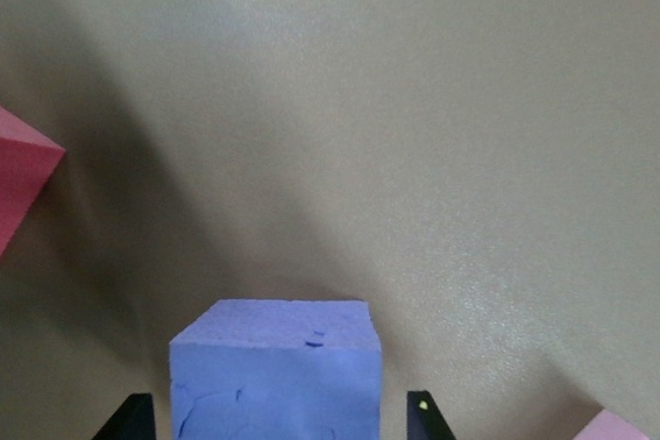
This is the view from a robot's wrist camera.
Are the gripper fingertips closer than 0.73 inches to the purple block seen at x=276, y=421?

No

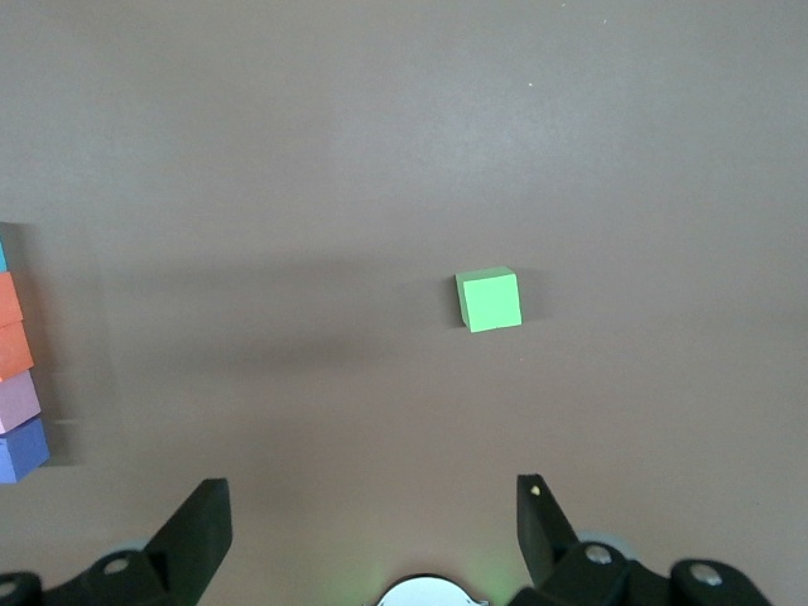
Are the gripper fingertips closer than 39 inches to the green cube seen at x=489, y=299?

Yes

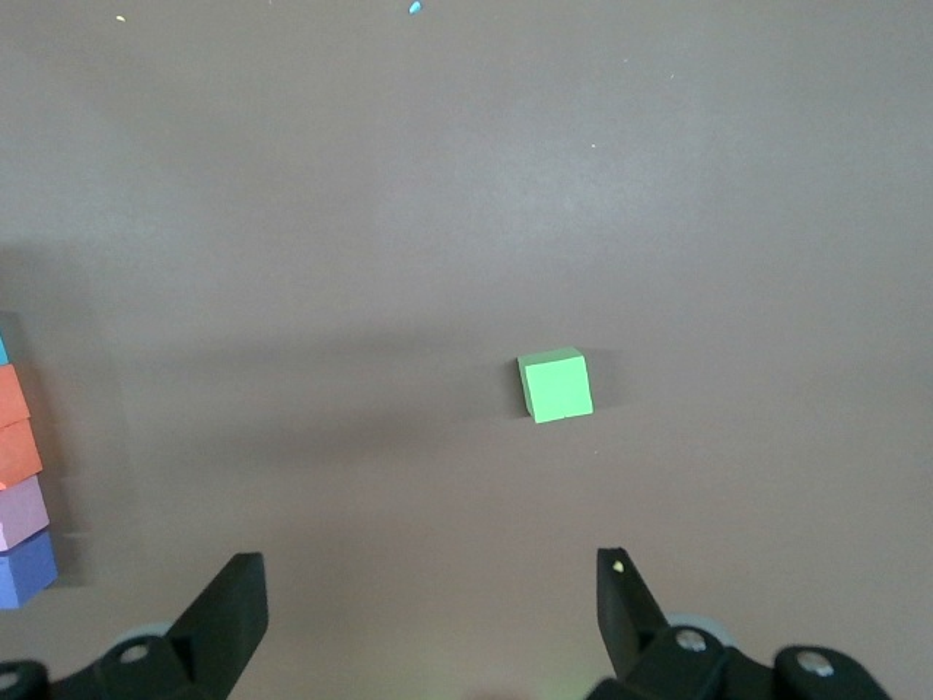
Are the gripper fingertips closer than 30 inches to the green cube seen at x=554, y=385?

Yes

